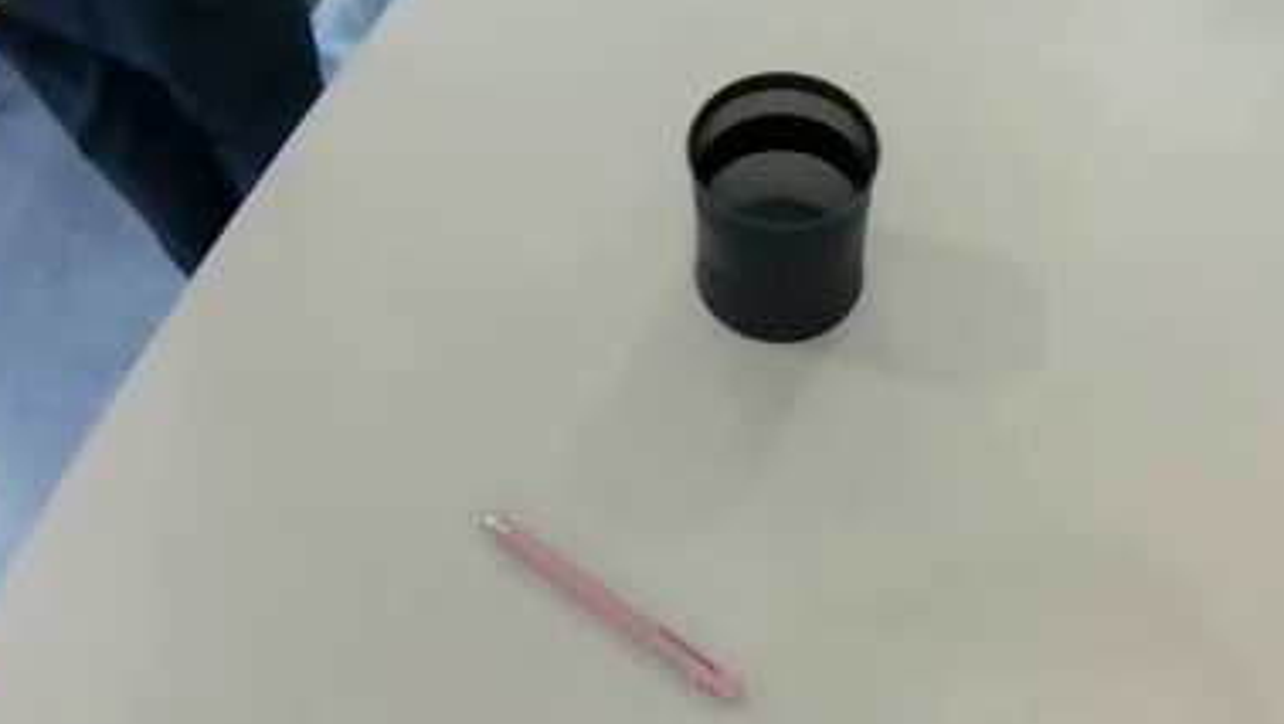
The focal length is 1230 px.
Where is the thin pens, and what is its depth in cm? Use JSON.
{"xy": [619, 613], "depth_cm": 54.0}
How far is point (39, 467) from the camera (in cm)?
173.5
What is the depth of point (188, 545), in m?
0.587
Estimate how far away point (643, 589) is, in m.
0.547
